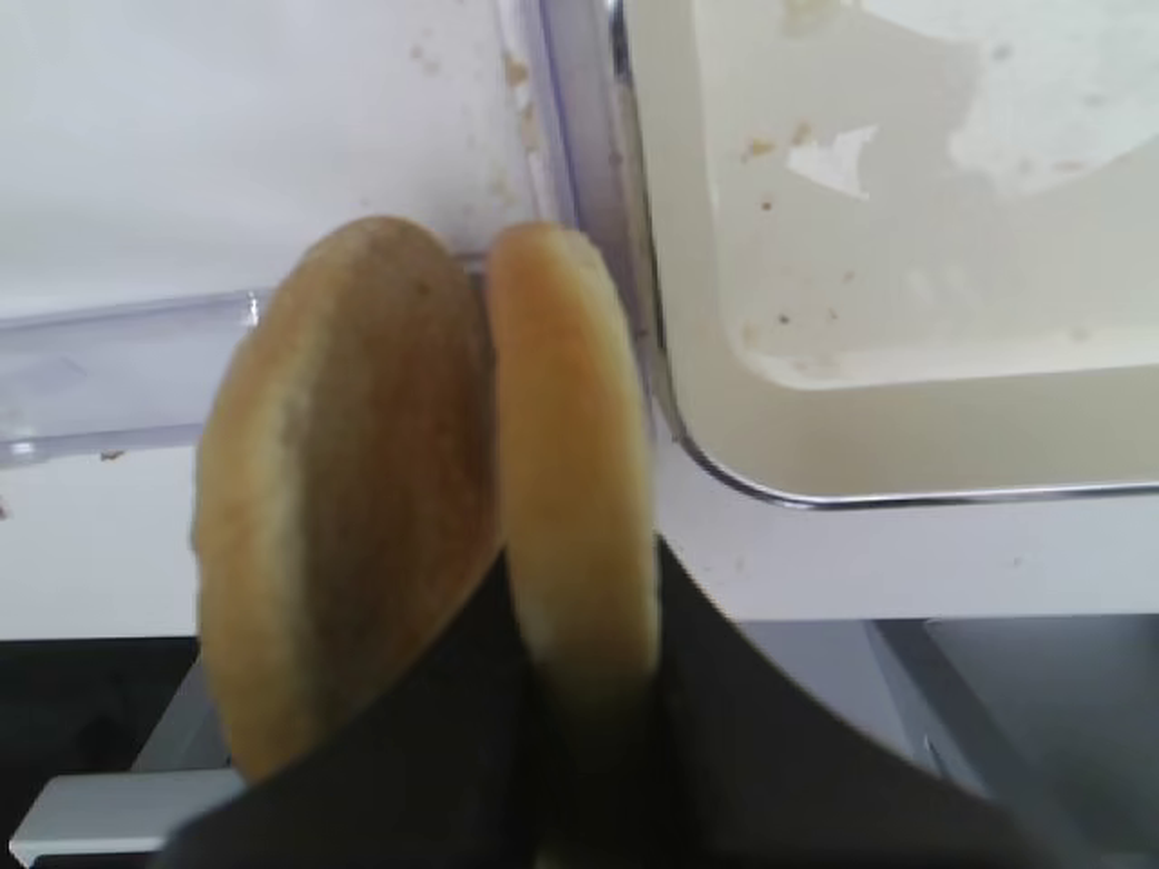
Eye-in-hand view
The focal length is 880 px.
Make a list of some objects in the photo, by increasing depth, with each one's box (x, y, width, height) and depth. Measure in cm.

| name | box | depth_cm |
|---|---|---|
| beige plastic tray | [628, 0, 531, 505] | 16.1 |
| clear plastic container | [0, 291, 266, 174] | 20.3 |

